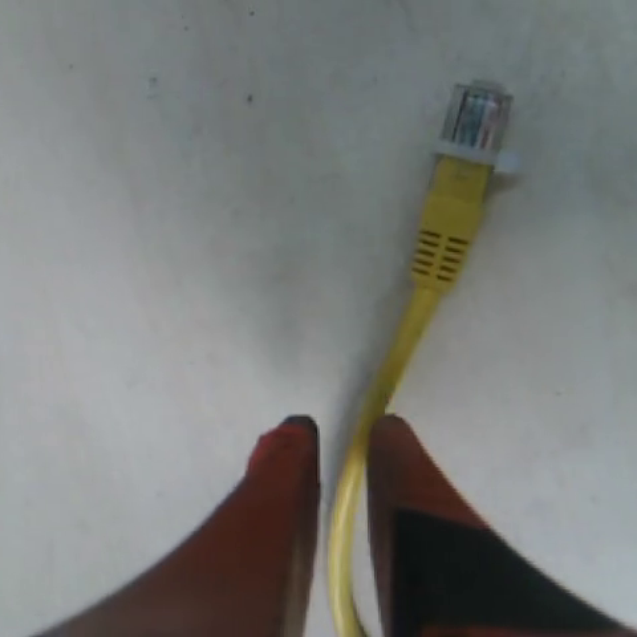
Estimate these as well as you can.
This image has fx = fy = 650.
In a straight line, how far is the plug @ (478, 118) from the fingertips? Answer: 7.0 cm.
